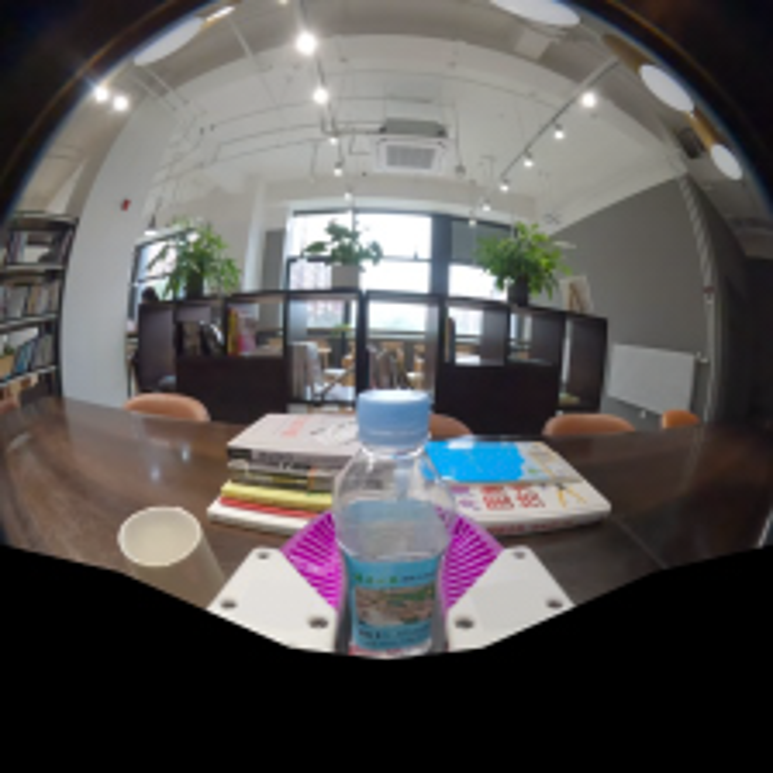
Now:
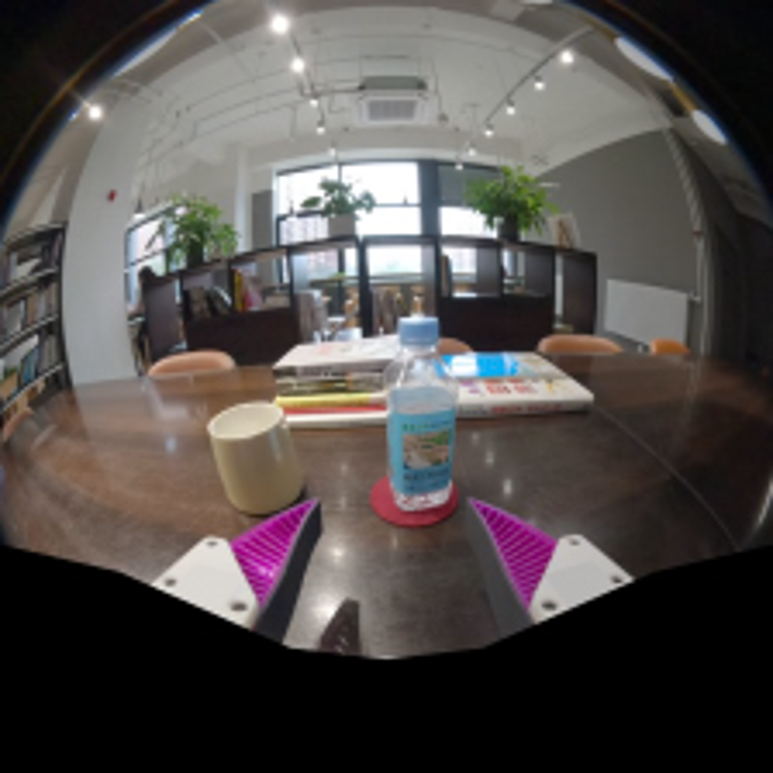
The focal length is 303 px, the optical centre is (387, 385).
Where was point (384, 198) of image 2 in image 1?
[394, 250]
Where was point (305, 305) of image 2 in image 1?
[298, 357]
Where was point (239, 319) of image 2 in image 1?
[228, 363]
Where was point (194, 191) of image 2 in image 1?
[209, 218]
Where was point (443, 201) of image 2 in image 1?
[453, 259]
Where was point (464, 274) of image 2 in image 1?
[468, 336]
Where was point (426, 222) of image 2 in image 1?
[434, 280]
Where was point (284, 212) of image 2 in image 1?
[296, 254]
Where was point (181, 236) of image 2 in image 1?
[182, 263]
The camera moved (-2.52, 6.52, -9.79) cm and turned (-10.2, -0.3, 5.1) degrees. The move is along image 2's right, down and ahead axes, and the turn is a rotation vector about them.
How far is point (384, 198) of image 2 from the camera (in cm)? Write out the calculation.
In image 1: (394, 250)
Lens distortion: too large to triangulate
Estimated depth ~ 523.1 cm
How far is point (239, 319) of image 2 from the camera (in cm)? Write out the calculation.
In image 1: (228, 363)
Lens distortion: too large to triangulate
Estimated depth ~ 150.8 cm
